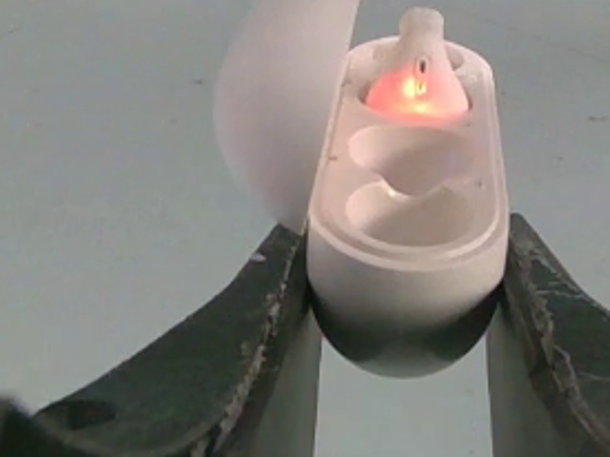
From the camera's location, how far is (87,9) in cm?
41.2

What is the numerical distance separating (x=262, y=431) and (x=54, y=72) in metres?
0.34

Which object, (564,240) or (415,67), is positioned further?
(564,240)

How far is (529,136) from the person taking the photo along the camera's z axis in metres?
0.40

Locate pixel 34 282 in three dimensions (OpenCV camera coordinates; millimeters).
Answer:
(-98, 19, 371)

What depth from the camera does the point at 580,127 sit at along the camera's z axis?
15.68 inches

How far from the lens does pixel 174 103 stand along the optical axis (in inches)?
15.67

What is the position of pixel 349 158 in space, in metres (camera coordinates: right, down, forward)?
(0.006, -0.009, 0.123)

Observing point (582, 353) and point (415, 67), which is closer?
point (582, 353)

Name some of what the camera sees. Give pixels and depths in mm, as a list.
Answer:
- open case [409,236]: 115 mm

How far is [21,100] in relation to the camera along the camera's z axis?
39.6 centimetres

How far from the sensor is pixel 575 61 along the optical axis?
0.41m

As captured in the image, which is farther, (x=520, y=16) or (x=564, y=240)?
(x=520, y=16)

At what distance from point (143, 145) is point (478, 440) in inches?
6.79

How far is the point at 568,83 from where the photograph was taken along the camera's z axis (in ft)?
1.33

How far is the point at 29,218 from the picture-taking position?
0.38 meters

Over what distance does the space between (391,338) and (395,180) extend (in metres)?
0.02

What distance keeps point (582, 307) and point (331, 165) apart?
3.6 cm
